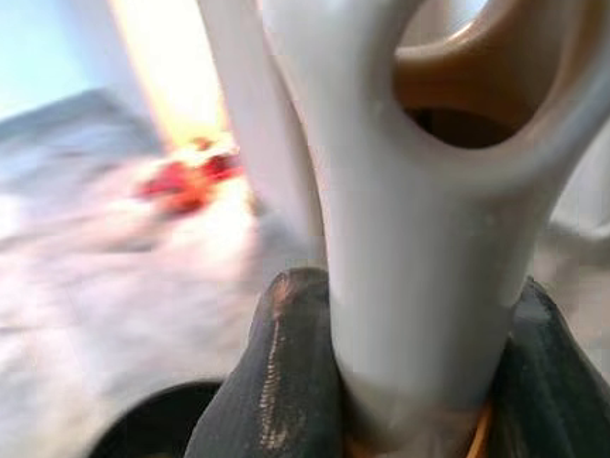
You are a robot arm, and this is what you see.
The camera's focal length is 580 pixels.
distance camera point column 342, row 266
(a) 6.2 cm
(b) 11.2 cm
(a)
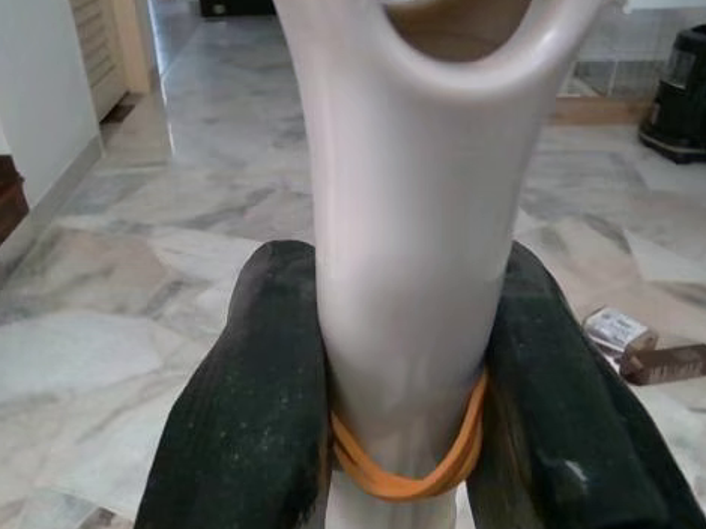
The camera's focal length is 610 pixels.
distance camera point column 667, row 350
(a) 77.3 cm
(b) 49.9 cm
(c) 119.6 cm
(c)
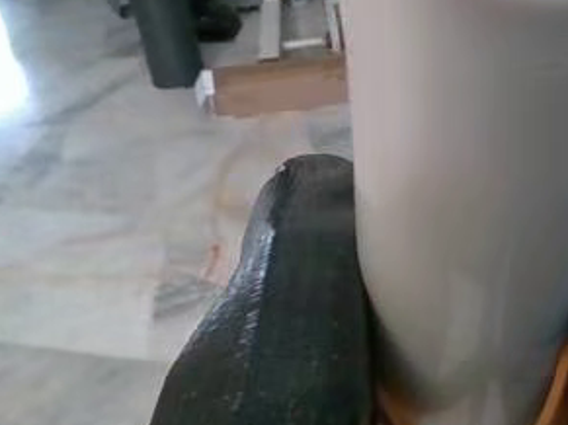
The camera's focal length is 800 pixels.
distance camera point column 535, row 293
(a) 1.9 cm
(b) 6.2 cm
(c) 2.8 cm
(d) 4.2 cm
(b)
